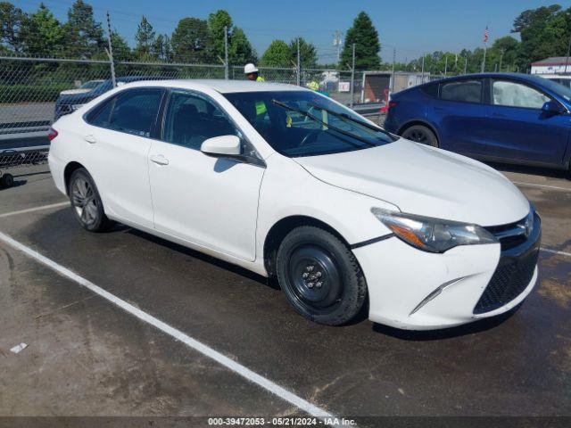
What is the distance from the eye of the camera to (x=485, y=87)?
25.5ft

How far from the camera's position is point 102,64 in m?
10.3

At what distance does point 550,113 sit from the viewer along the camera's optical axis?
7.06 metres

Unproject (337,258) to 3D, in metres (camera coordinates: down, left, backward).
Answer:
(0.27, -0.32, -3.02)

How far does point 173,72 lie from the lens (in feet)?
41.9

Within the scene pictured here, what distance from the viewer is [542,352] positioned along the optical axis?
9.96 feet

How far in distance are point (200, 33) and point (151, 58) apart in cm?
465

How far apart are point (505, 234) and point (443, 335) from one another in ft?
2.57

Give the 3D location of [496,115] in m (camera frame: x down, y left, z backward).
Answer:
(-1.51, -3.23, -7.53)

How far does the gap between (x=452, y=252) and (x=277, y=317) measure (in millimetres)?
1338

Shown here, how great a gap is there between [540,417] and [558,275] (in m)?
2.01

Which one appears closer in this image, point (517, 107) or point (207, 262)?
point (207, 262)

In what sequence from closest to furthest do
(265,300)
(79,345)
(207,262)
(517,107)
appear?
(79,345)
(265,300)
(207,262)
(517,107)

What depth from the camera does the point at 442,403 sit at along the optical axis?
2.57 metres

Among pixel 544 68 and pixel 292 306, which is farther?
pixel 544 68

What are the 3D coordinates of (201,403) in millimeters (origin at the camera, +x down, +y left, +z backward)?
(991, 441, -2574)

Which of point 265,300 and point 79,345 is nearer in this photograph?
point 79,345

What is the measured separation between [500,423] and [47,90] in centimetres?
1079

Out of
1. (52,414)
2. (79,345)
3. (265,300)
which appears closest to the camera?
(52,414)

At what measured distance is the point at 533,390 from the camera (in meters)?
2.68

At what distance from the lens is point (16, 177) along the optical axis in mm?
8148

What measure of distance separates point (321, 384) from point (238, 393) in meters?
0.46

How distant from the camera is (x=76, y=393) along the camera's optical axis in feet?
8.73
